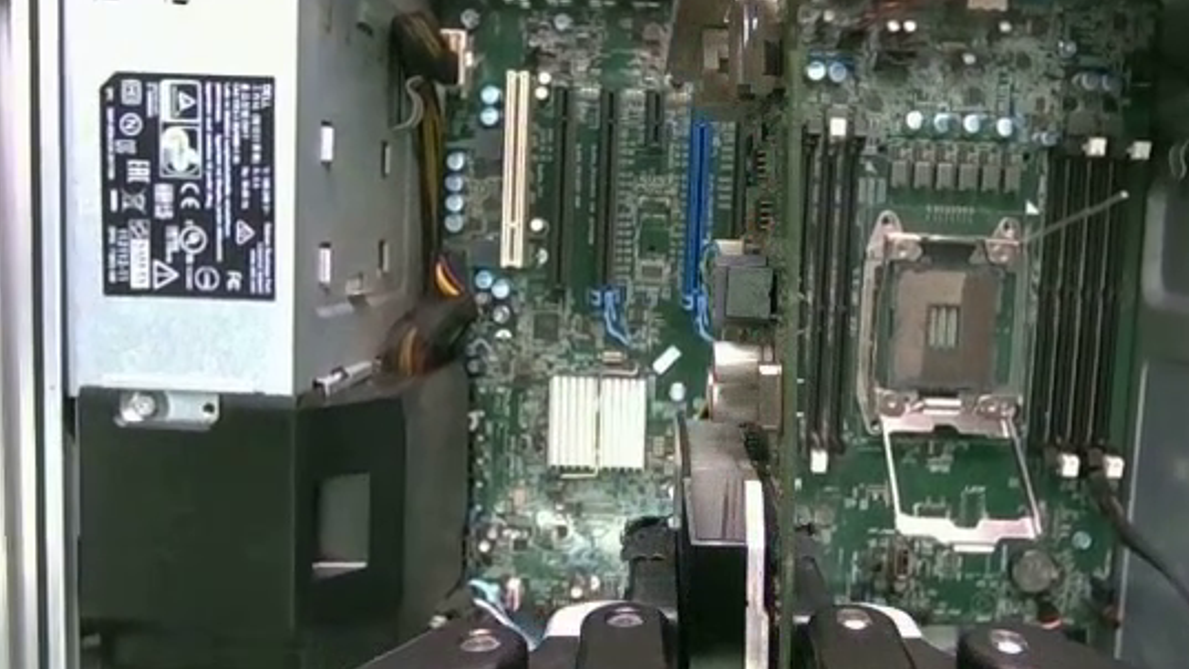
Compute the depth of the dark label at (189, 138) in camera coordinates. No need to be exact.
Depth: 25 centimeters.
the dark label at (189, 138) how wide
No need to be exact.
5 centimeters or so.
